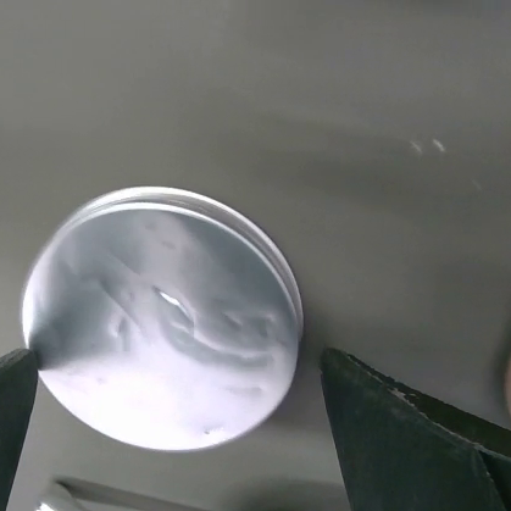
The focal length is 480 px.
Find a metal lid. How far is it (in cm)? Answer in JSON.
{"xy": [162, 311], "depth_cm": 14.1}
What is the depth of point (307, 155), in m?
0.127
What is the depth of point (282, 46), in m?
0.117
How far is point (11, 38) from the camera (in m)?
0.125
